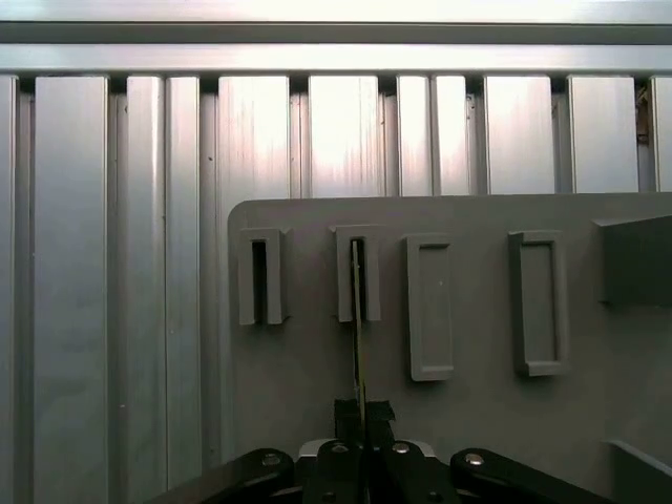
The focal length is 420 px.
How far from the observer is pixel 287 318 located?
174 mm

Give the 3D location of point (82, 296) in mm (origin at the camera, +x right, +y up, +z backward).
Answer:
(-109, -17, -178)

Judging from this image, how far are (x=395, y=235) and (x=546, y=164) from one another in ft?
0.259

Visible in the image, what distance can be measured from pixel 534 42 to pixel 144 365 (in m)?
0.230

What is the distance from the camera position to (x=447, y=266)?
170 mm

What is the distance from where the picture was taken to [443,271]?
0.170 meters

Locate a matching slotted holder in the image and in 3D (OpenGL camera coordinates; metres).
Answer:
[259, 277], at (-0.029, -0.008, -0.162)

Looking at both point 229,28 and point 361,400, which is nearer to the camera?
point 361,400

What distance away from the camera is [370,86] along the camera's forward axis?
0.187 meters

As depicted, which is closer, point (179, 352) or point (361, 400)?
point (361, 400)

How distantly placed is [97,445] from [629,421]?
230mm

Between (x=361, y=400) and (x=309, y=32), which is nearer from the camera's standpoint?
(x=361, y=400)

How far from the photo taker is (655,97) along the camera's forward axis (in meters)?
0.192

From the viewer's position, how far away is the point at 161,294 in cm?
18.1

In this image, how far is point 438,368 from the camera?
16.6cm

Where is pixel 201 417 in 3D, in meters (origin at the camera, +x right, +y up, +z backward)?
(-0.058, -0.069, -0.179)

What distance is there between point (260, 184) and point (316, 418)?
103mm

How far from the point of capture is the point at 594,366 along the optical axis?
179mm
